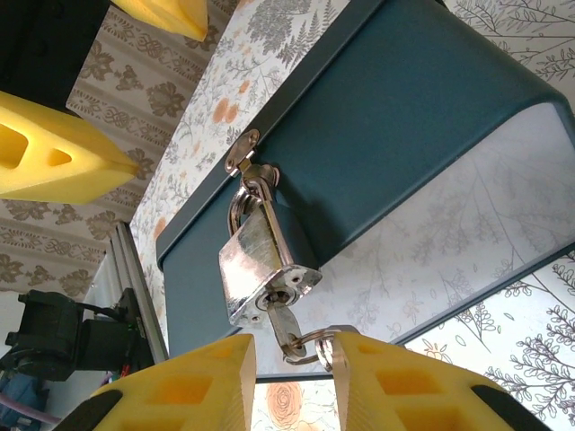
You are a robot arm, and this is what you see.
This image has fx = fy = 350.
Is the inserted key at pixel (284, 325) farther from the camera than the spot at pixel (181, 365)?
yes
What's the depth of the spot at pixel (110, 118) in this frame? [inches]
approximately 25.0 inches
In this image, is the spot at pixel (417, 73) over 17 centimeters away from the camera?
no
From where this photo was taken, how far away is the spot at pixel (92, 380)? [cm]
approximately 55.8 centimeters
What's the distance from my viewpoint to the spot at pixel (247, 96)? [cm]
approximately 45.5 centimeters
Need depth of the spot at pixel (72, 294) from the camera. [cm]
approximately 73.4 centimeters
